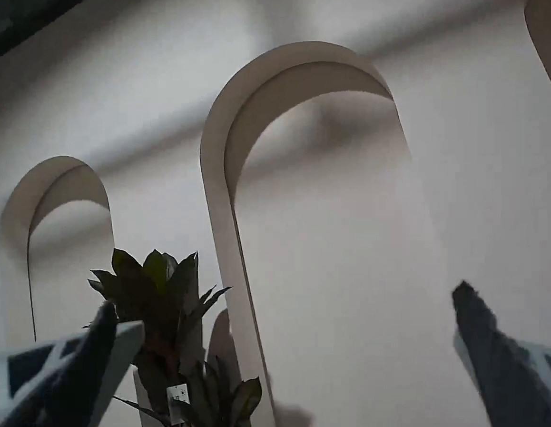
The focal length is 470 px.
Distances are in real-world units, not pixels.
The spot at pixel 69,79 and the spot at pixel 313,403: distance?
Answer: 191cm
The spot at pixel 19,18 and the spot at pixel 511,166: distance?
Answer: 266cm
The spot at pixel 398,276 and the spot at pixel 166,319: distance?
Answer: 83cm
Find the depth of the spot at pixel 398,276.
Answer: 167cm
How far is the spot at pixel 524,276 from me, looking through this camera?
Answer: 132cm
